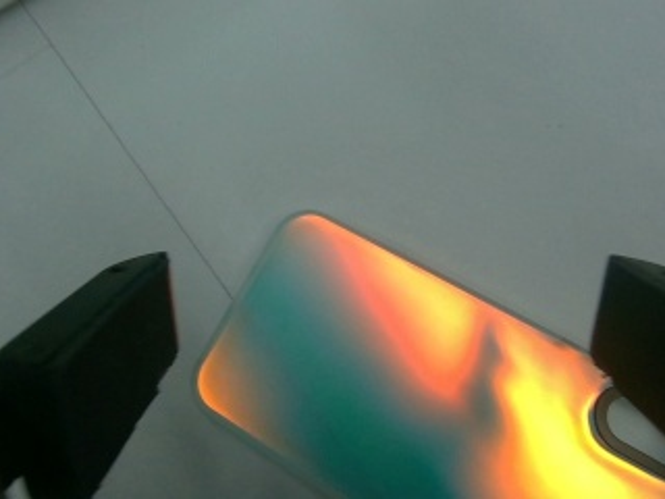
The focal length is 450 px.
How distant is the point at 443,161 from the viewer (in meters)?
0.165

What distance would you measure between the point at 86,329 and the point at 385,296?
3.99 inches

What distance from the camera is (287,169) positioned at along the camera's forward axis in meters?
0.168

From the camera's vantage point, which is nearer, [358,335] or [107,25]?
[358,335]

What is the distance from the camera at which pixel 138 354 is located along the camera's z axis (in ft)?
0.262

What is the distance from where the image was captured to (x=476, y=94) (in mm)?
171

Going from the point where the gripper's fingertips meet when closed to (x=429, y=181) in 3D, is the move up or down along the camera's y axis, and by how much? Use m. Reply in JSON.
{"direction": "up", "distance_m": 0.031}

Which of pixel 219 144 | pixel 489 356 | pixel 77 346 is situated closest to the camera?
pixel 77 346

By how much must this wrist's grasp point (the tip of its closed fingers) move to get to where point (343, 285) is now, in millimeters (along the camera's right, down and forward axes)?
(-7, 6, 43)

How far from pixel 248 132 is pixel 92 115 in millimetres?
64

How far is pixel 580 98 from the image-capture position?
6.60 inches

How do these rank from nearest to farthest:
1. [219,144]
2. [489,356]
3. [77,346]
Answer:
1. [77,346]
2. [489,356]
3. [219,144]

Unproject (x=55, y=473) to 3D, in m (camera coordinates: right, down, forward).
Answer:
(-0.039, 0.031, 0.063)

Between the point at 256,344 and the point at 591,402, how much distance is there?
10.9 cm

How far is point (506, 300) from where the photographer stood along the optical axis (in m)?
0.151

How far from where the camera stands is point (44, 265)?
0.164m

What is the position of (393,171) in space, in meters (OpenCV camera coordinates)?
(0.022, -0.029, 0.165)

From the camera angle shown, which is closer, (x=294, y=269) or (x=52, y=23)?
(x=294, y=269)

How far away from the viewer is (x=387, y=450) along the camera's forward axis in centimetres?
14.1

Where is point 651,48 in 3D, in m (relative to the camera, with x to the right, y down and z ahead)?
(0.123, -0.078, 0.171)

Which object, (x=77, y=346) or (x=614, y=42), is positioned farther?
(x=614, y=42)

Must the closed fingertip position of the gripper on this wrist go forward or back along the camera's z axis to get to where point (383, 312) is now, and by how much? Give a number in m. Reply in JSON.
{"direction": "forward", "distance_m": 0.039}

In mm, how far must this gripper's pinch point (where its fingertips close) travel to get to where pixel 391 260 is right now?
45

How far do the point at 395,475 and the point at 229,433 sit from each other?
0.054m

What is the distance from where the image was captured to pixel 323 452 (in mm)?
142

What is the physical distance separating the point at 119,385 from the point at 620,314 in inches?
3.62

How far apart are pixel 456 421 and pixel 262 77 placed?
0.144 m
